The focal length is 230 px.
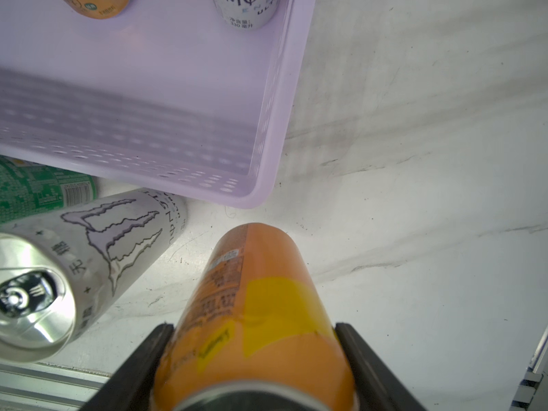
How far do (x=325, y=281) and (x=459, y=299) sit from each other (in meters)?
0.144

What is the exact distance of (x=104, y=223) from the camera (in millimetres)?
113

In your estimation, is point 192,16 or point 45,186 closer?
point 45,186

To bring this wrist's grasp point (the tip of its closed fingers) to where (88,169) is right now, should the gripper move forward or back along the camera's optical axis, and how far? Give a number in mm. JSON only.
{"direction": "forward", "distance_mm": 41}

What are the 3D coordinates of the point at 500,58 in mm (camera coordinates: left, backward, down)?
(-198, -222, -121)

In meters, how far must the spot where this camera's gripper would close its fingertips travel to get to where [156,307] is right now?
0.197

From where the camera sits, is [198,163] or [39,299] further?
[198,163]

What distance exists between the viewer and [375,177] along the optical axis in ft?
0.760

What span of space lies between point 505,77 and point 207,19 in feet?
0.884

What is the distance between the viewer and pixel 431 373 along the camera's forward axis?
0.277 m

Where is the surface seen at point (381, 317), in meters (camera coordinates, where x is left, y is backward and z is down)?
(-0.114, -0.260, 0.113)

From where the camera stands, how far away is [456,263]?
254mm

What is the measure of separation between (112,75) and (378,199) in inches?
10.76

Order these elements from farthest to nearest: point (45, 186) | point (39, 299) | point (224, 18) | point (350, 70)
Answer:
1. point (350, 70)
2. point (224, 18)
3. point (45, 186)
4. point (39, 299)

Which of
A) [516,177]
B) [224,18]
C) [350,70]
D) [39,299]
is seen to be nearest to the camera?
[39,299]

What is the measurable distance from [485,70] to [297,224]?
211 millimetres

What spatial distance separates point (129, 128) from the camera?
20.6cm

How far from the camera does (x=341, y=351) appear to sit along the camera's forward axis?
7.0cm

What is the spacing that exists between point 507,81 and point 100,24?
1.199 feet

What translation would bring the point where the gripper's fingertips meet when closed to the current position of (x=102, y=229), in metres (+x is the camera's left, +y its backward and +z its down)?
(0.079, -0.015, -0.039)

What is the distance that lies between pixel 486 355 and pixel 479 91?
261mm

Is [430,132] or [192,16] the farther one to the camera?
[430,132]

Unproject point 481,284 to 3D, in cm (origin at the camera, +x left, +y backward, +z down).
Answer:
(-21.5, -26.1, 7.7)

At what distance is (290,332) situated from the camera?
0.204ft

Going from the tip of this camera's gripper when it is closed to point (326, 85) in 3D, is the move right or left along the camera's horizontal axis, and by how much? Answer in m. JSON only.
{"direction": "right", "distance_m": 0.054}

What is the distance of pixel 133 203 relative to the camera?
0.482 feet

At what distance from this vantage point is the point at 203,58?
201 millimetres
